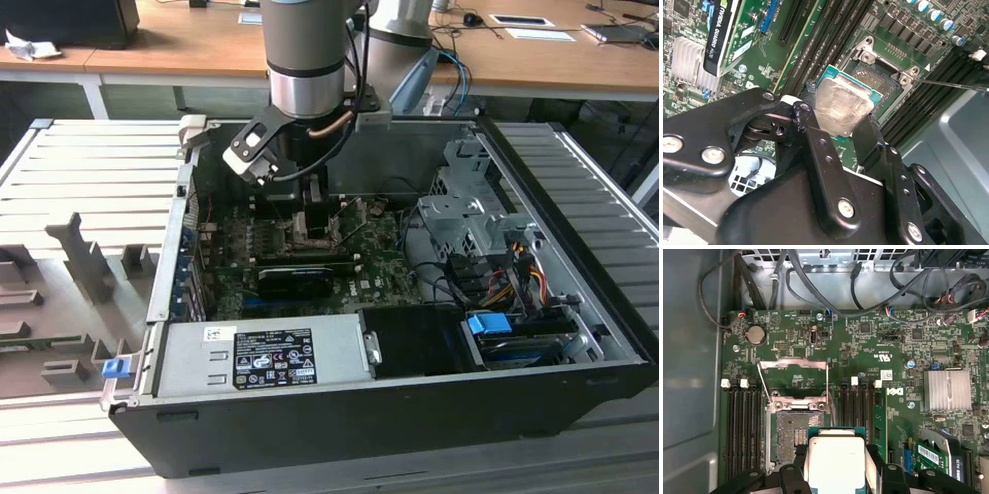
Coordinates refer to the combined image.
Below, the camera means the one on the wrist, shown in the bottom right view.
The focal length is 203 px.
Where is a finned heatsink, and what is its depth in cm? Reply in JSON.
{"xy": [946, 389], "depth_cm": 21.0}
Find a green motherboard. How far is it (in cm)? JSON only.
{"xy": [882, 346], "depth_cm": 22.6}
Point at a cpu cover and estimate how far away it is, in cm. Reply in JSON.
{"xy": [793, 361], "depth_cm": 22.6}
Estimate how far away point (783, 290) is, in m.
0.249
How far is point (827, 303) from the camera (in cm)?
19.7
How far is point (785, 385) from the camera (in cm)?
22.5
